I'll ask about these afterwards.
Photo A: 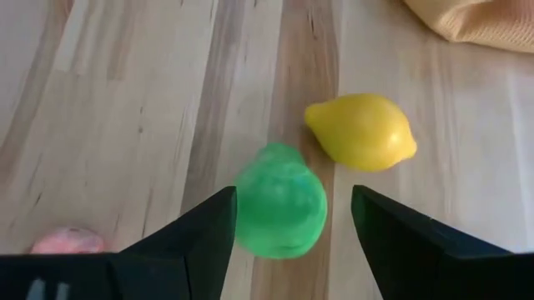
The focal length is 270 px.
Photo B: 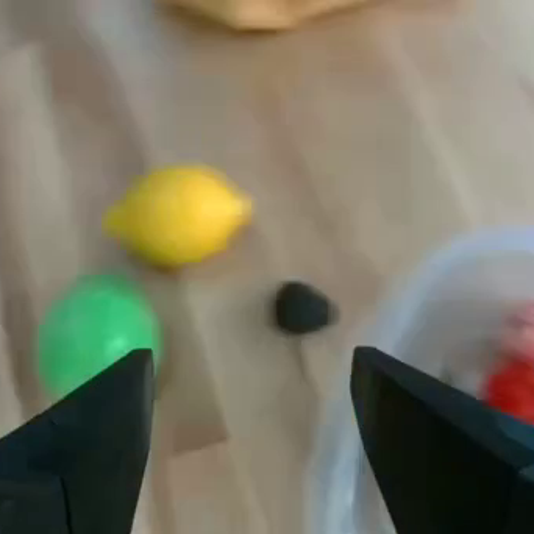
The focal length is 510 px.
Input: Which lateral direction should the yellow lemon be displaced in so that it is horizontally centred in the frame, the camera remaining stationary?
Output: Right
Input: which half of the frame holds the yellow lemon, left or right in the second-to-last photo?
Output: Right
